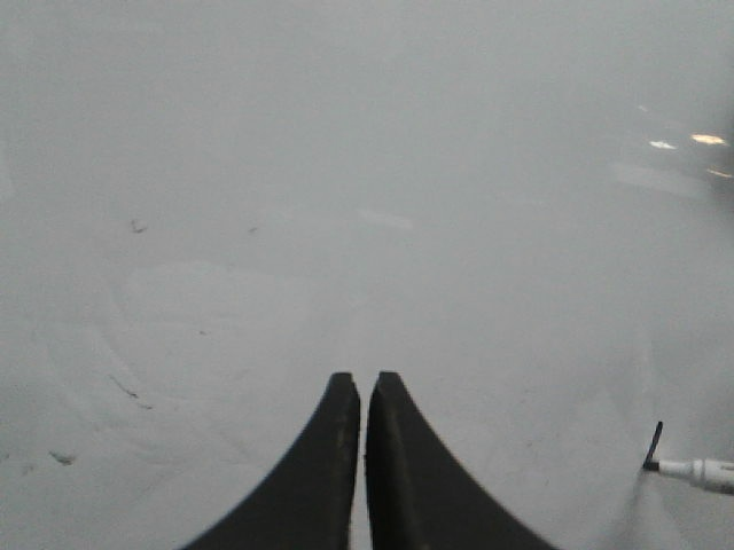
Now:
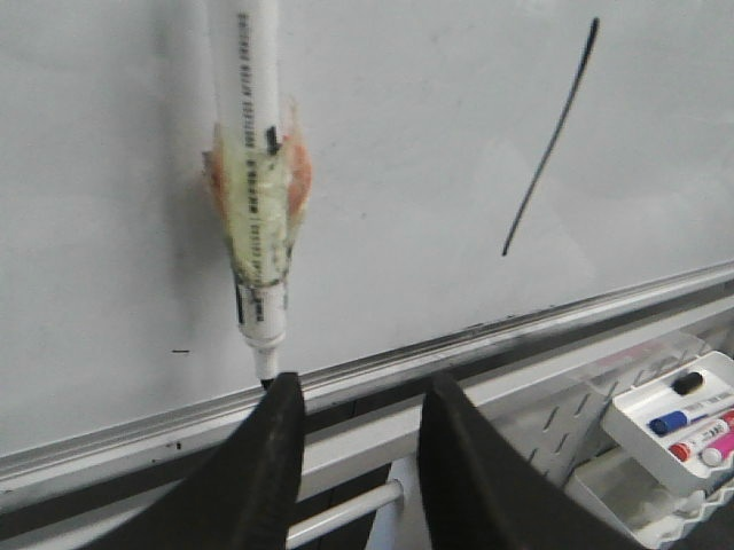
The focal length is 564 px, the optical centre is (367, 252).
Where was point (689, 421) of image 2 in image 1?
out of view
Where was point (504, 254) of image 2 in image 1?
out of view
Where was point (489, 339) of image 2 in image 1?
out of view
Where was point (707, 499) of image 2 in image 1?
out of view
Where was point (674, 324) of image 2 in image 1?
out of view
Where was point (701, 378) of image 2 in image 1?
out of view
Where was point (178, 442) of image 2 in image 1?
out of view
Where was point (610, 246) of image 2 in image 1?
out of view
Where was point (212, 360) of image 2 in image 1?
out of view
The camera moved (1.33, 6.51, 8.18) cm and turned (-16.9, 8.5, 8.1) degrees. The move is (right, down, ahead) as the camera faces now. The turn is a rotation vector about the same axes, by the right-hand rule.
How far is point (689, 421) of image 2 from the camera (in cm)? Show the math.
In image 1: out of view, so can't triangulate
Depth ≈ 48.9 cm
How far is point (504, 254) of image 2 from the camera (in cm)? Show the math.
In image 1: out of view, so can't triangulate
Depth ≈ 26.2 cm
